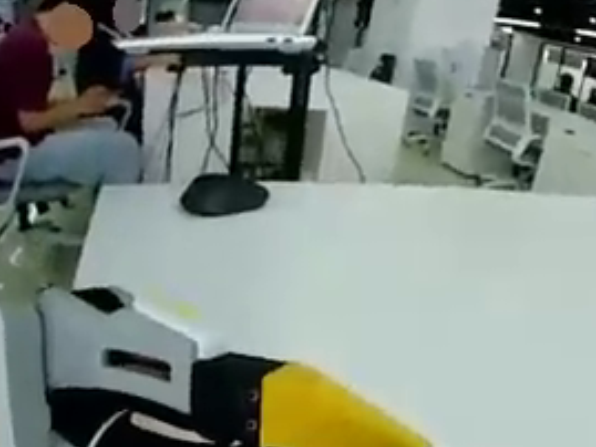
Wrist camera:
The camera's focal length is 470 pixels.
the spot at pixel [47, 372] depth value - 0.137 meters
the spot at pixel [247, 333] depth value - 0.313 meters
the spot at pixel [280, 302] depth value - 0.354 meters
the spot at pixel [413, 383] depth value - 0.275 meters
the spot at pixel [586, 58] depth value - 4.039 meters
the spot at pixel [56, 295] depth value - 0.142 meters
3D distance between the spot at pixel [586, 58] and the spot at pixel [47, 372] - 5.266 meters
